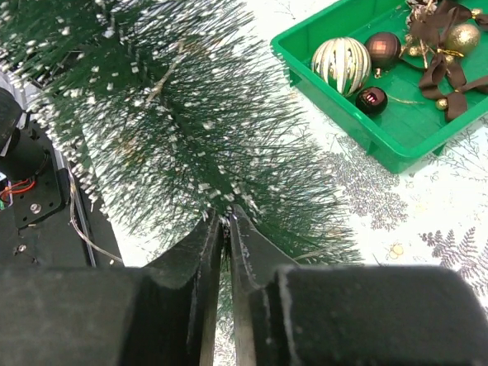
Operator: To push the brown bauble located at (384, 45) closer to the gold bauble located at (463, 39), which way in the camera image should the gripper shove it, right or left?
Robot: Right
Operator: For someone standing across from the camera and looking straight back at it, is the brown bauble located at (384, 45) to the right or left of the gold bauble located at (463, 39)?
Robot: Right
